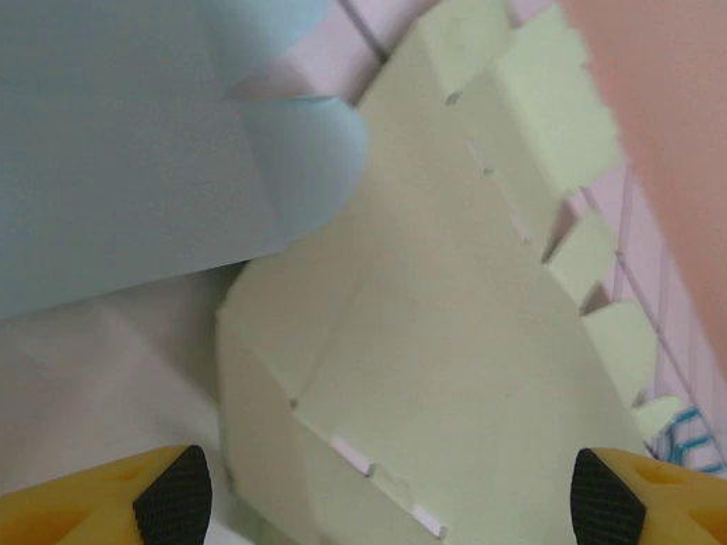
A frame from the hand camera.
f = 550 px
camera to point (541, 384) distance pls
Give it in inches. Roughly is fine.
10 inches
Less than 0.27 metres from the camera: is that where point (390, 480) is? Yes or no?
yes
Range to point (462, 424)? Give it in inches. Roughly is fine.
8 inches
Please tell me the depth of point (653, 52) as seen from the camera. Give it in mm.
395 millimetres
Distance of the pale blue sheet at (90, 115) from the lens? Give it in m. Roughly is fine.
0.12 metres
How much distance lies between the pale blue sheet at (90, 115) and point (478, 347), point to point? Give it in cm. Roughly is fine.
16 centimetres
